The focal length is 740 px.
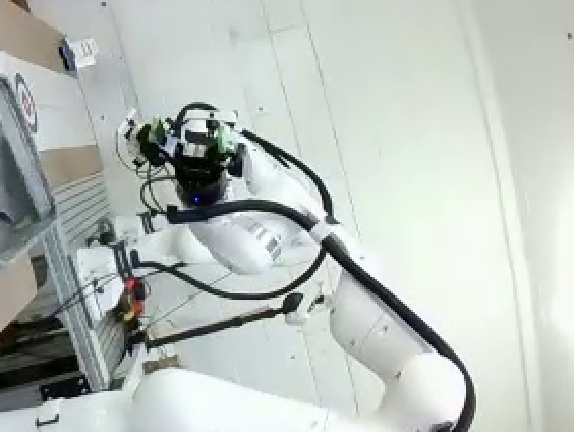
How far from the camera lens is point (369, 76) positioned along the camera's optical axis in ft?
11.795

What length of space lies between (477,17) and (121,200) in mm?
1883

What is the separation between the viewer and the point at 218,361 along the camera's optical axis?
368.7cm

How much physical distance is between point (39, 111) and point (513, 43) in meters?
2.078

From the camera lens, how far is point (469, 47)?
3.602 metres

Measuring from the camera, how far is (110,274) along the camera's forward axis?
201.9 cm

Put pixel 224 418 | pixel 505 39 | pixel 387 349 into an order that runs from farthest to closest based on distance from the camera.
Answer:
pixel 505 39, pixel 387 349, pixel 224 418

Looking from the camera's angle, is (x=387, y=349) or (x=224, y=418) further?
(x=387, y=349)

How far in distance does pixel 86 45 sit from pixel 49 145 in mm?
973

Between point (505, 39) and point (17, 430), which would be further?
point (505, 39)

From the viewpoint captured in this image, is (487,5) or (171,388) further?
(487,5)

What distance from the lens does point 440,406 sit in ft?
3.063

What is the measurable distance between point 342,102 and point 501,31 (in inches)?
33.57

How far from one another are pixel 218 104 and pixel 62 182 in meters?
1.496

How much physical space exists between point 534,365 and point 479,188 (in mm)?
990

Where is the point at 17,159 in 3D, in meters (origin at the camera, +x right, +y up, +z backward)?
(-0.365, 0.080, -0.961)

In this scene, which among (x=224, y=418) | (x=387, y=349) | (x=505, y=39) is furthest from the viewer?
(x=505, y=39)

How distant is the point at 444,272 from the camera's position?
375.7cm

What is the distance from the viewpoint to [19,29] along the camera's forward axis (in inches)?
84.69

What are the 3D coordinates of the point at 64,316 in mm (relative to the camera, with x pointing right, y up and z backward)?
(-612, -277, -1964)

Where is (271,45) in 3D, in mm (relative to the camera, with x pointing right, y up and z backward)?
(-57, 821, -3526)

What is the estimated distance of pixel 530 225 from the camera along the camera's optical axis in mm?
3475

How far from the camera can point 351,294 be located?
3.551ft
